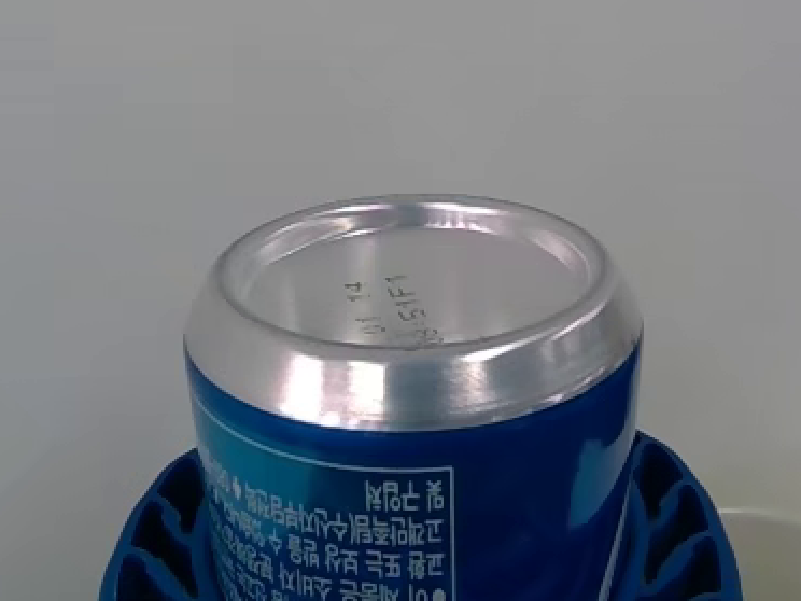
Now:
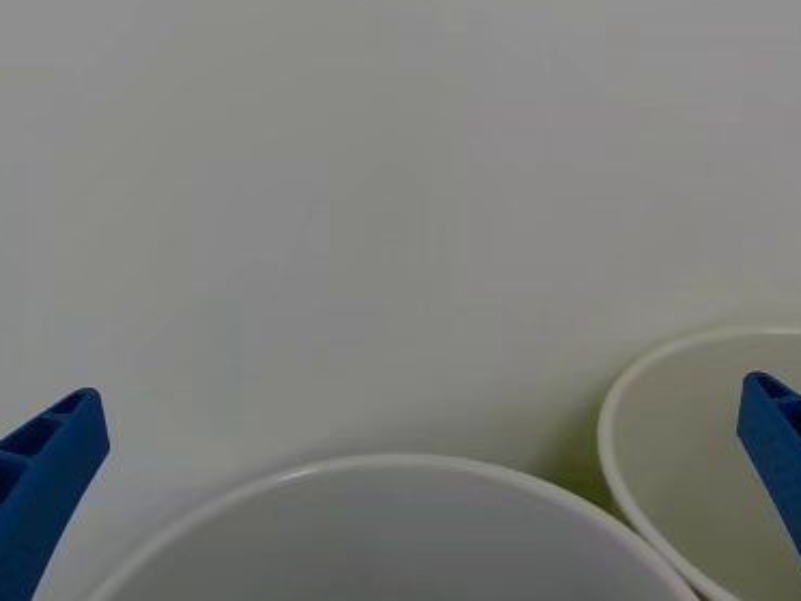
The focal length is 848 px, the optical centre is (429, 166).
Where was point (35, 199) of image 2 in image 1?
out of view
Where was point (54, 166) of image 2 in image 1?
out of view
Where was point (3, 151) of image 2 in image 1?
out of view
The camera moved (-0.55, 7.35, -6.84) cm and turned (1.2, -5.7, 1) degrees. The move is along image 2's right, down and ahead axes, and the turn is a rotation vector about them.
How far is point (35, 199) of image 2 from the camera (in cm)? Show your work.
Match in image 1: out of view, so can't triangulate
Depth ~ 26.4 cm
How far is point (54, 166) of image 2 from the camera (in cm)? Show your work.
Match in image 1: out of view, so can't triangulate
Depth ~ 26.4 cm
